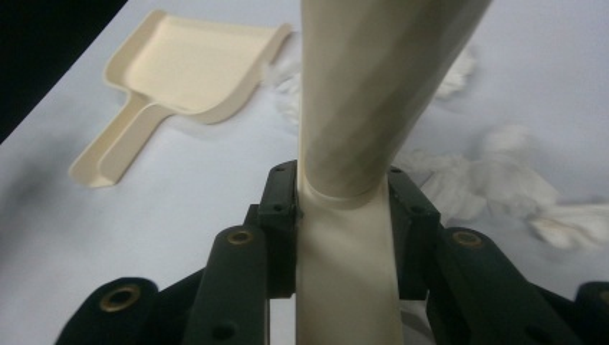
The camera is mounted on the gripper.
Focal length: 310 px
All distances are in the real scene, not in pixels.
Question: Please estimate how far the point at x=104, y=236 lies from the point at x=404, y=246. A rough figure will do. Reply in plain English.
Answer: I get 0.23 m.

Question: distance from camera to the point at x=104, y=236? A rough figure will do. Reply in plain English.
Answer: Estimated at 0.23 m.

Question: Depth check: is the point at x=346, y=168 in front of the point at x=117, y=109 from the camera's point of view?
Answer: yep

